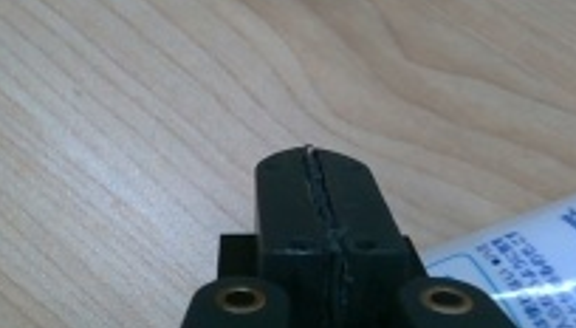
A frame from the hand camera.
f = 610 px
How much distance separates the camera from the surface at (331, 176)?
10 cm
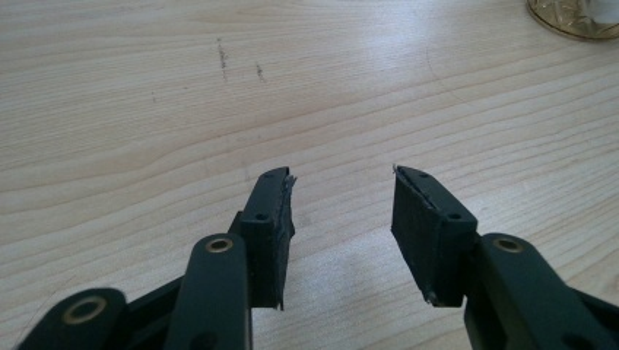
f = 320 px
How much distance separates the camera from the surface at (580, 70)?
20 cm
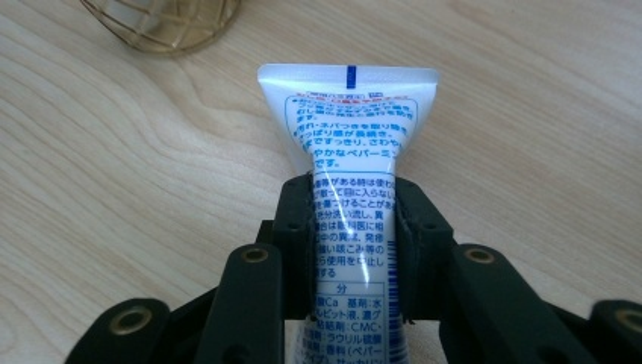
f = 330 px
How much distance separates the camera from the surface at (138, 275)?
13 cm
